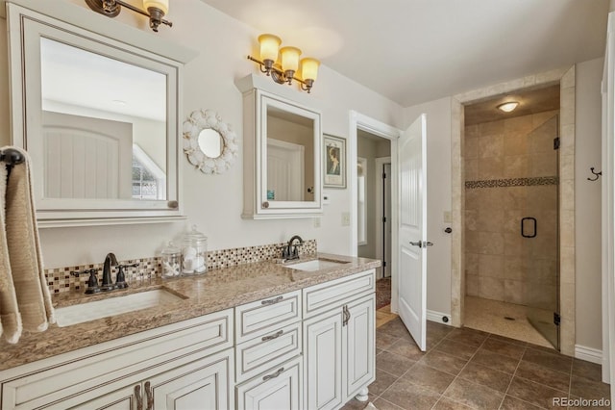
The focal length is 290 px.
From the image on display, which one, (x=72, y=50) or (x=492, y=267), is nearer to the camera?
(x=72, y=50)

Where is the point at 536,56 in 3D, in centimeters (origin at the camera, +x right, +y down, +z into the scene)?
(176, -114, 226)

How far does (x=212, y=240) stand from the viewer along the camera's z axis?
1702mm

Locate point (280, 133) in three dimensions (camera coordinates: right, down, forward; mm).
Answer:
(-182, -476, 1953)

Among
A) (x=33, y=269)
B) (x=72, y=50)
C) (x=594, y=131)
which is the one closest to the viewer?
(x=33, y=269)

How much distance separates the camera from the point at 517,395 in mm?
1933

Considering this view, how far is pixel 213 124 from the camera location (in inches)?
66.1

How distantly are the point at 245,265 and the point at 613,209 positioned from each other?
1863 millimetres

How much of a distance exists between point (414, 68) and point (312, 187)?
4.50 ft

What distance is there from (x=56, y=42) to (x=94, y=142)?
0.38m

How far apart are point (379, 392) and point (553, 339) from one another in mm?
1923

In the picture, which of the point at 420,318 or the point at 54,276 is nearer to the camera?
the point at 54,276

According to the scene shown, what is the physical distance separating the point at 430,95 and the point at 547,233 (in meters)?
1.95

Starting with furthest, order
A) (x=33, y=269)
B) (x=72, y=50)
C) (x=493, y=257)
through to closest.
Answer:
(x=493, y=257), (x=72, y=50), (x=33, y=269)

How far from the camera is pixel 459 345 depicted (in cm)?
261

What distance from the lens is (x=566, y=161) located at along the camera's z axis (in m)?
2.45

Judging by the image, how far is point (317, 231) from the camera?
236 cm

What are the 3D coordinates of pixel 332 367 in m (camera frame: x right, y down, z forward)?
(0.14, 0.92, 1.67)

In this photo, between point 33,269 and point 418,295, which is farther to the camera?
point 418,295

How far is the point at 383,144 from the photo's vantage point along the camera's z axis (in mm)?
4777

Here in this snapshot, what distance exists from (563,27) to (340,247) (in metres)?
2.13

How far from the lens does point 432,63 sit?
7.73 ft

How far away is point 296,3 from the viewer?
1663mm
